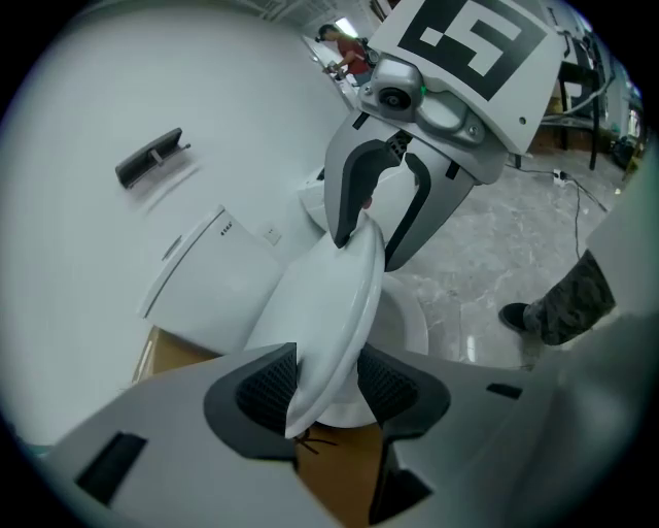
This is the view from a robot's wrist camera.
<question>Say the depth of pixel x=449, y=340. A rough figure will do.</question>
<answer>About 49 cm from the camera.</answer>
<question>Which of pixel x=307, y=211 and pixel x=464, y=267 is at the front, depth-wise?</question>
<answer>Pixel x=464, y=267 is in front.</answer>
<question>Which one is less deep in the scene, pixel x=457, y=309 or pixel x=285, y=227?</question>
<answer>Pixel x=457, y=309 is nearer the lens.</answer>
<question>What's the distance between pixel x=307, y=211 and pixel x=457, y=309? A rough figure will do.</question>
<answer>Close to 101 cm.</answer>
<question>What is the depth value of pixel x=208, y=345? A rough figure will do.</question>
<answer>Depth: 33 cm.</answer>
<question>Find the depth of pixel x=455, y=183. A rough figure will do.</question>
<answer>About 7 cm.</answer>
